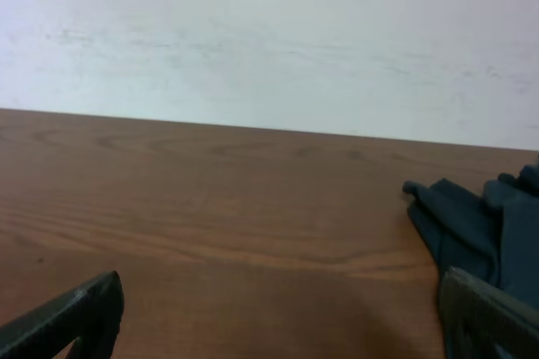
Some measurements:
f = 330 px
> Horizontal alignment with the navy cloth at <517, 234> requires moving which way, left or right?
right
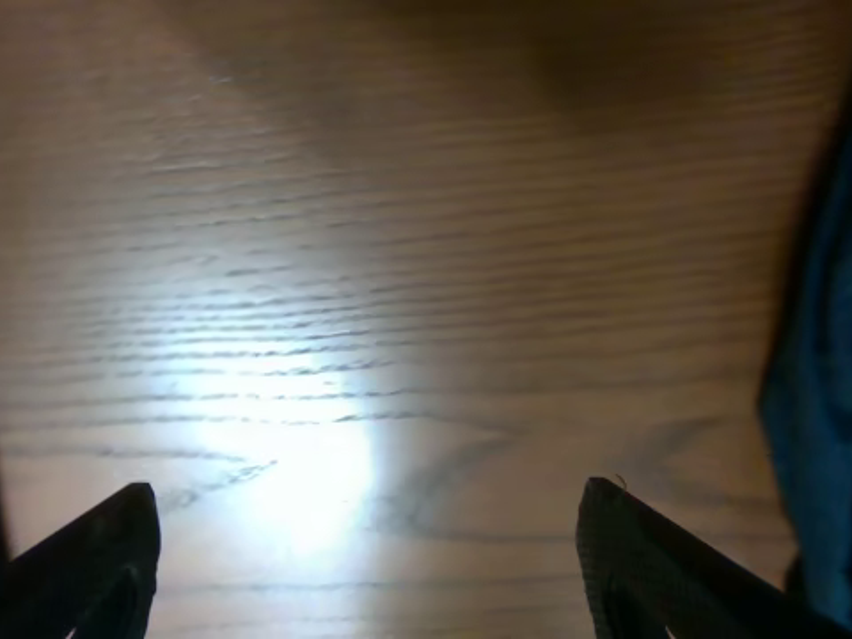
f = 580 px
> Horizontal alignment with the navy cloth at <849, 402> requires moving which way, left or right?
right
